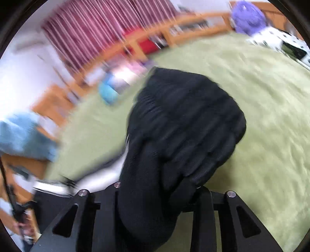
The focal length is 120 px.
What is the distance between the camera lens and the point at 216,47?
1.729 ft

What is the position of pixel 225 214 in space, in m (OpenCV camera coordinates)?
(0.044, 0.053, 0.054)

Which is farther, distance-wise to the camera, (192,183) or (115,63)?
(115,63)

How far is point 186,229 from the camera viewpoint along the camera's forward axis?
126 mm

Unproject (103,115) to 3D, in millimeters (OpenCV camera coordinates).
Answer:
(-247, -78, 512)

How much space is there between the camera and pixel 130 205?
0.208 ft

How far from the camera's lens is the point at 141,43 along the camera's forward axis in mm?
1614

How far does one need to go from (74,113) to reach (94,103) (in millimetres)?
391

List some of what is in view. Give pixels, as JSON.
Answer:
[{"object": "pants", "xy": [183, 126]}, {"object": "spotted white cloth", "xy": [278, 43]}, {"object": "purple plush", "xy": [248, 17]}]

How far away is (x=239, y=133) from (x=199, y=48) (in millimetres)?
797

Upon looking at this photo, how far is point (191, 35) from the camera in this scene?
2.417 feet

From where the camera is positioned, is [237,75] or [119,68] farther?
[119,68]

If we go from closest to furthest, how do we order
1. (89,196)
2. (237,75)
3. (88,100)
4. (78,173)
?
(89,196) → (237,75) → (78,173) → (88,100)

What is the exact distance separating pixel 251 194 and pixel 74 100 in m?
1.443

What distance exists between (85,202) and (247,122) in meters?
0.265

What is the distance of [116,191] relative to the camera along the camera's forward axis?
0.242ft

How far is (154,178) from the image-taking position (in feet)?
0.237

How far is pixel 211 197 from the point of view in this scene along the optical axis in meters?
0.067
